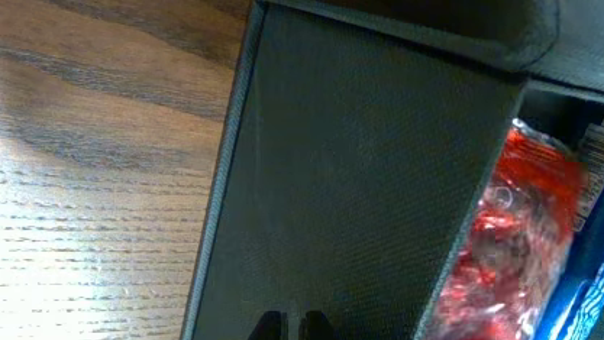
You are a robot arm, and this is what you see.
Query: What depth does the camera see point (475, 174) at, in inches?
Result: 2.9 in
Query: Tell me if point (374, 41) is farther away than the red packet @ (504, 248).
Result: no
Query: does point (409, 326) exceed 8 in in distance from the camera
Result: no
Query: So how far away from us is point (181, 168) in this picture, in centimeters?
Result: 13.4 cm
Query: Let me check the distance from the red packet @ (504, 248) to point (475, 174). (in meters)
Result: 0.082 m
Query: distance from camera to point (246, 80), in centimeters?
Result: 13.1 cm
